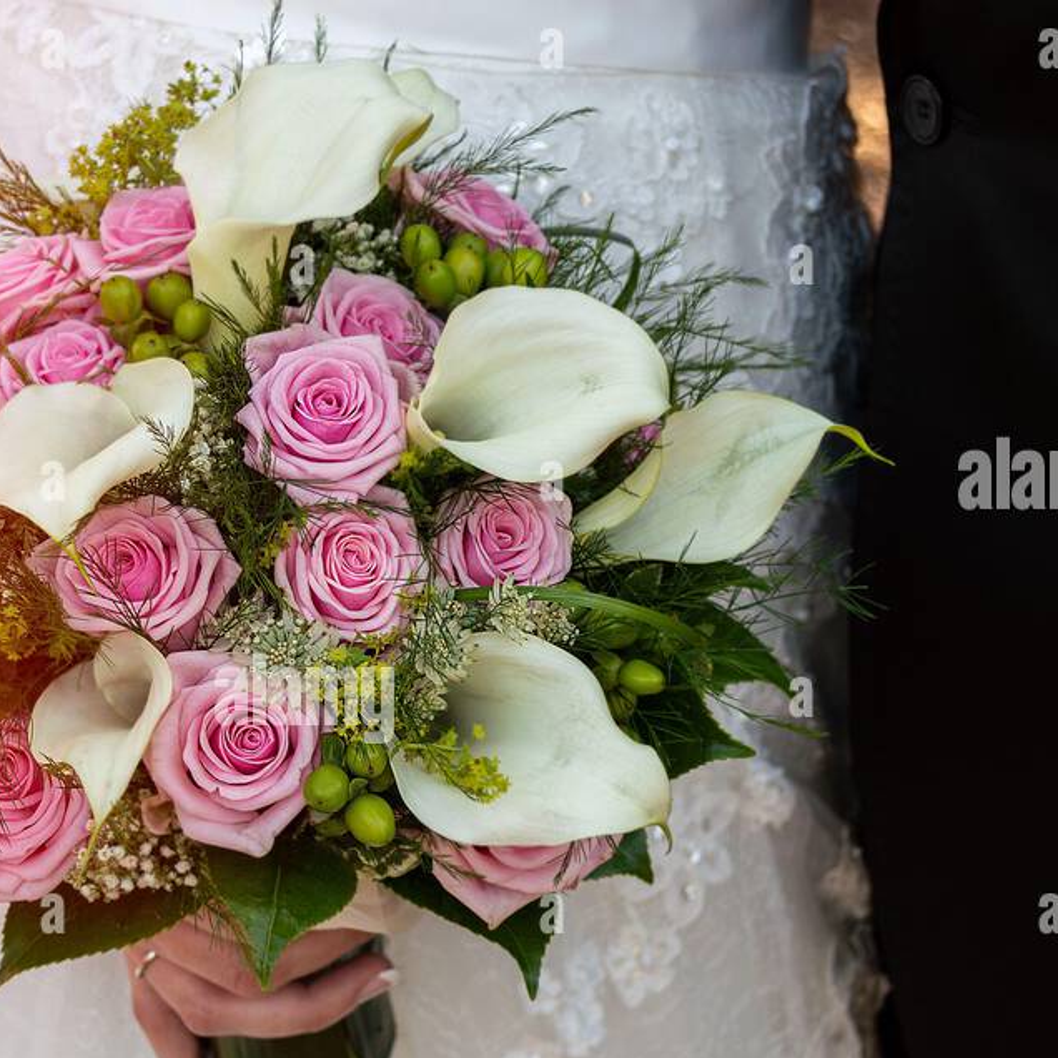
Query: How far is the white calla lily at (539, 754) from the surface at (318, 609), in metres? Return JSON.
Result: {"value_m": 0.081}
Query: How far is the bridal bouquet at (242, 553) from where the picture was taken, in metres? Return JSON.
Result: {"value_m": 0.650}
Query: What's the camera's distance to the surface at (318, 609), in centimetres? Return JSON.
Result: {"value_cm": 63.1}
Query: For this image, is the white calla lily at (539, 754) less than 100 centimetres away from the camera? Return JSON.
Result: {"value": true}
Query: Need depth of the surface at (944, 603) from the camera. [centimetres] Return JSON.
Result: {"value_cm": 82.7}
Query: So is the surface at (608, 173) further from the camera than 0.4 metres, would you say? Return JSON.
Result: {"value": true}
